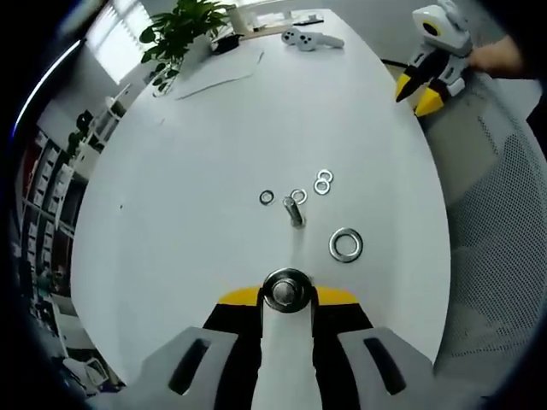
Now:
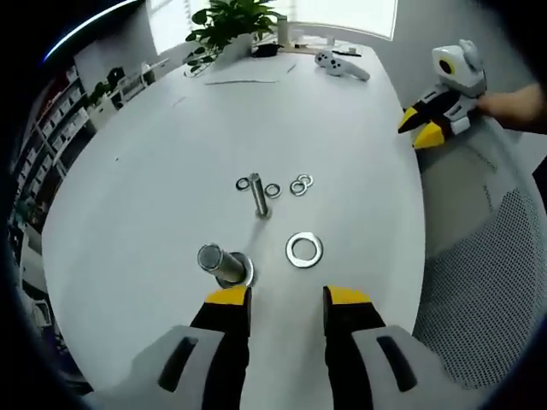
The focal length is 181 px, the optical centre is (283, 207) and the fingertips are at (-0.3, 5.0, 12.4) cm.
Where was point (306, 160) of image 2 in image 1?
[318, 154]
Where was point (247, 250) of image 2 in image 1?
[295, 261]
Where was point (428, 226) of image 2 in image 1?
[444, 184]
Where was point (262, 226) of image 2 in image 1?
[301, 235]
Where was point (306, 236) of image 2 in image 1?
[344, 231]
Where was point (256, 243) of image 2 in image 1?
[301, 251]
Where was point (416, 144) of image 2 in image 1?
[418, 112]
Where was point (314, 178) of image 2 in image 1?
[332, 172]
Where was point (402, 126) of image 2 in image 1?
[398, 96]
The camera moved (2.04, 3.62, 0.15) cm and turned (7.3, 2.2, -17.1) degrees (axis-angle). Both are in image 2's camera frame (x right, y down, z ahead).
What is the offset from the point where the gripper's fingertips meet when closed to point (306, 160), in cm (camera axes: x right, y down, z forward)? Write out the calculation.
In image 1: (318, 154)
Lens distortion: small
Corrected for the turn = (318, 154) rotated by (-7.3, -2.2, 17.1) degrees = (320, 189)
Shift in y = 189 - 160 = 29 px
Pixels from centre = 189 - 207 = -18 px
Depth = (focal length * move down - pixels from centre * move ahead) / shift = (181 * 3.62 - (-18) * 0.15) / 29 = (655.22 - (-2.7)) / 29 = 657.92 / 29 = 22.7 cm
Right of the camera ~ 3.0 cm
Down from the camera ~ -6.2 cm
Offset = (right, down, depth) - fingertips = (3.0, -6.2, 22.7) - (-0.3, 5.0, 12.4) = (3.3, -11.2, 10.3) cm
Between the fingers? no
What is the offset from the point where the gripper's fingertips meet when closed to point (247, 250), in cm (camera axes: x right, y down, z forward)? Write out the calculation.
In image 1: (295, 261)
Lens distortion: small
Corrected for the turn = (295, 261) rotated by (-7.3, -2.2, 17.1) degrees = (268, 287)
Shift in y = 287 - 250 = 37 px
Pixels from centre = 287 - 207 = 80 px
Depth = (focal length * move down - pixels from centre * move ahead) / shift = (181 * 3.62 - 80 * 0.15) / 37 = (655.22 - 12) / 37 = 643.22 / 37 = 17.4 cm
Right of the camera ~ -3.6 cm
Down from the camera ~ 4.3 cm
Offset = (right, down, depth) - fingertips = (-3.6, 4.3, 17.4) - (-0.3, 5.0, 12.4) = (-3.3, -0.7, 5.0) cm
Between the fingers? no
